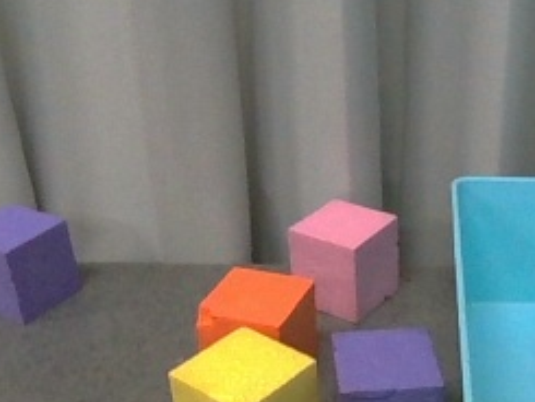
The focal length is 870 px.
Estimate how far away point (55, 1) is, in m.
0.638
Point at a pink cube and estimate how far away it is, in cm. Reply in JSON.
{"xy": [343, 245], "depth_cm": 62.7}
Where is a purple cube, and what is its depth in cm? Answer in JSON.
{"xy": [18, 263], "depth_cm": 62.7}
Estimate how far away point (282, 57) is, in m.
0.664
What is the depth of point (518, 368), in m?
0.589
